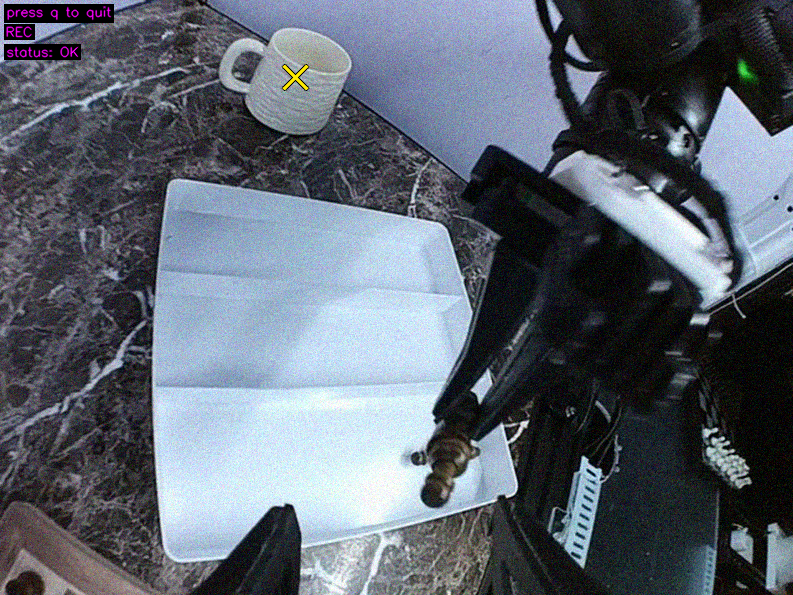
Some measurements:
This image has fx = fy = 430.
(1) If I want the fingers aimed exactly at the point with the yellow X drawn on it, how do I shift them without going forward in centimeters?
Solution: Translate 9.4 cm to the left and 13.5 cm up.
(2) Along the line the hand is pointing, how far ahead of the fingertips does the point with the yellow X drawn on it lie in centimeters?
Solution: Still 36.7 cm.
